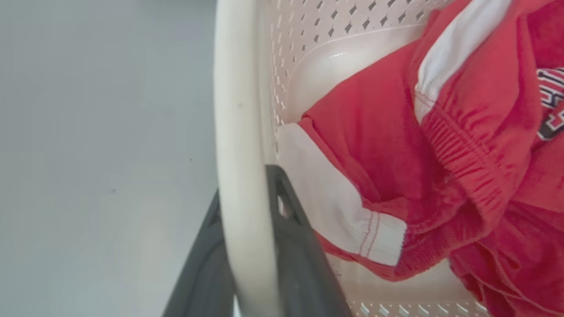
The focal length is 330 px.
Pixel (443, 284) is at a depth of 21cm.
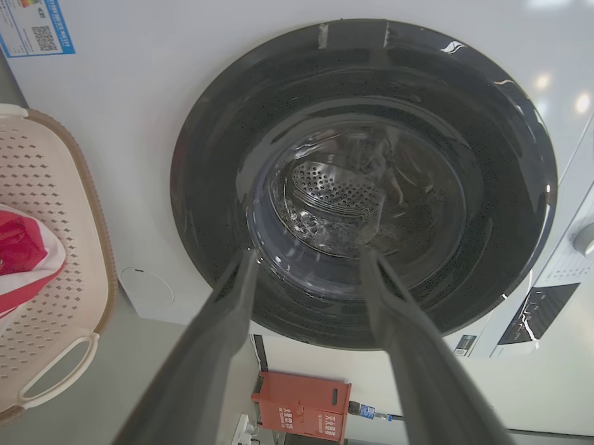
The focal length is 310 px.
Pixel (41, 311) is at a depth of 43cm.
